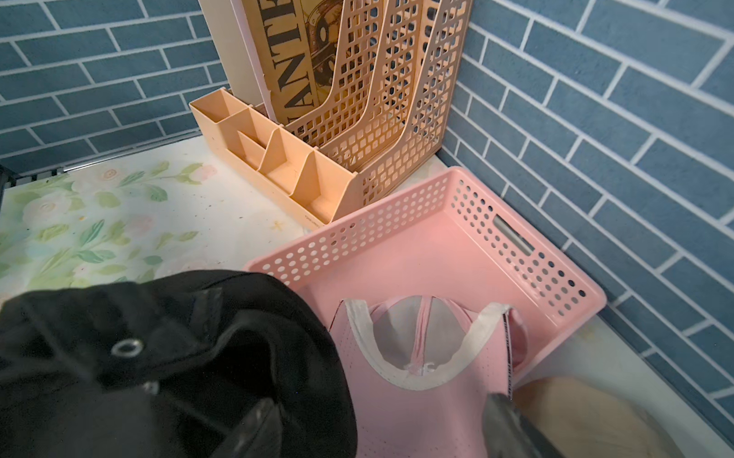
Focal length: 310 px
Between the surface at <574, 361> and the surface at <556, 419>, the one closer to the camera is the surface at <556, 419>.
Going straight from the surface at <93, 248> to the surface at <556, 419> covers 620 millimeters.
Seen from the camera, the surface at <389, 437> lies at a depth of 255 millimeters.
